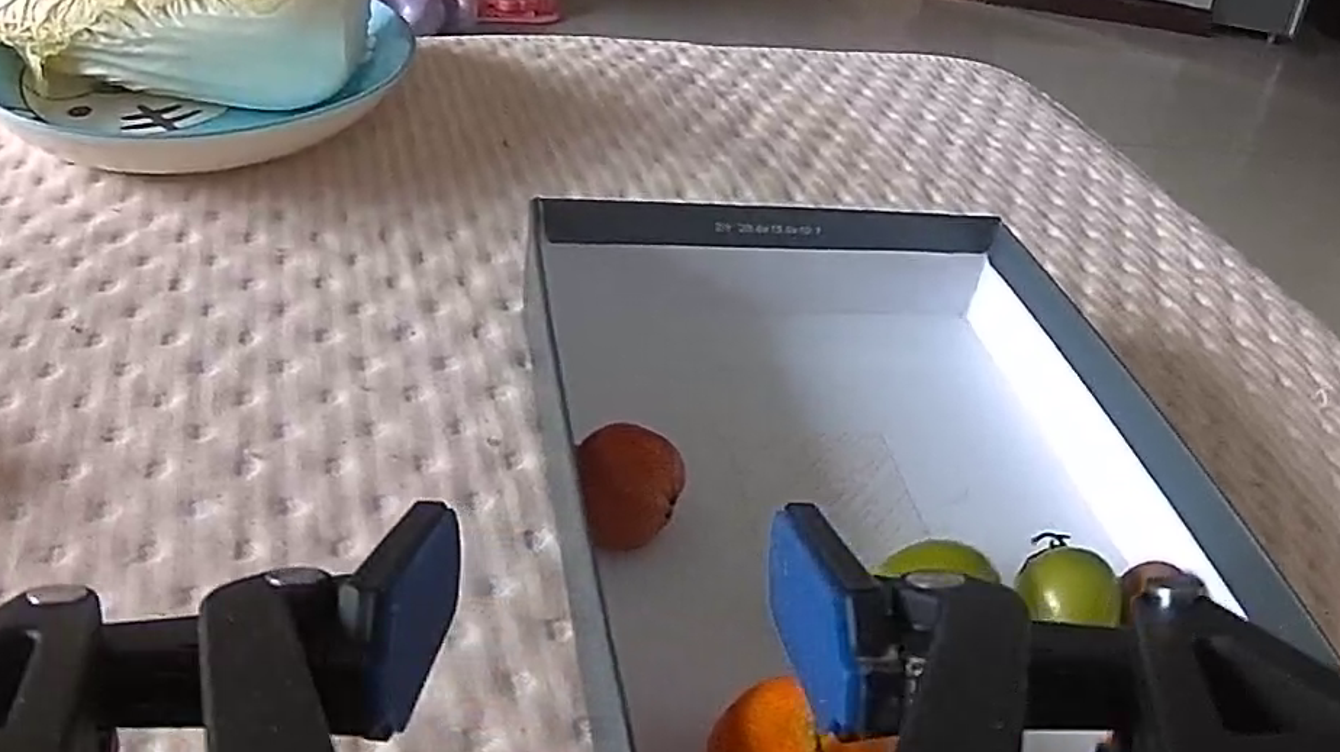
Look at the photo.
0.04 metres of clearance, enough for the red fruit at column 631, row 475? Yep
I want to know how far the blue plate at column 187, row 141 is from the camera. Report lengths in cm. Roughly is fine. I'd say 37 centimetres.
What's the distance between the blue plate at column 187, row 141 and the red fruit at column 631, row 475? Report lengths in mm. Straight line: 214 millimetres.
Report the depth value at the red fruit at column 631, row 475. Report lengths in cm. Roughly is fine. I'd say 26 centimetres.
